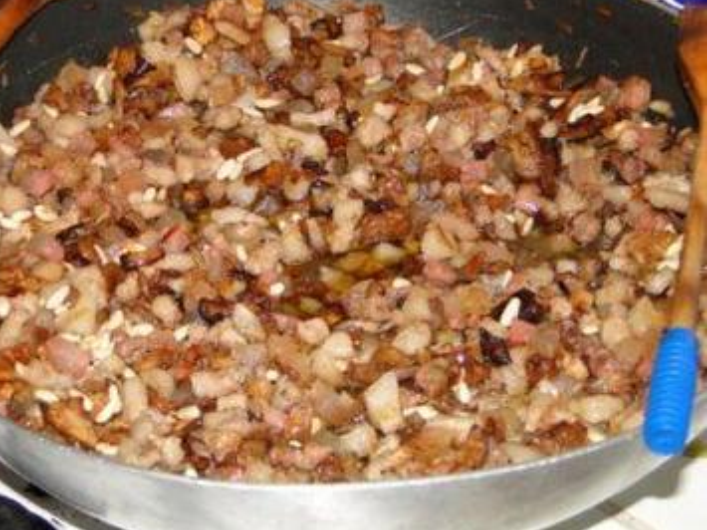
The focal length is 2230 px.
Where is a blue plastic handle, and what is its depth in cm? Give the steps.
Pixel: (672, 393)
Opposite edges: (662, 453), (682, 329)
Size in pixels = sqrt((682 - 662)^2 + (453 - 329)^2) = 126 px
Real size ≈ 3.8 cm
Distance from the camera = focal length * real size / size in pixels = 2230 * 3.8 / 126 = 67.3 cm
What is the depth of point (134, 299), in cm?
83.4
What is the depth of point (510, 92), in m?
0.906
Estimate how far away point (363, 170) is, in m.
0.880
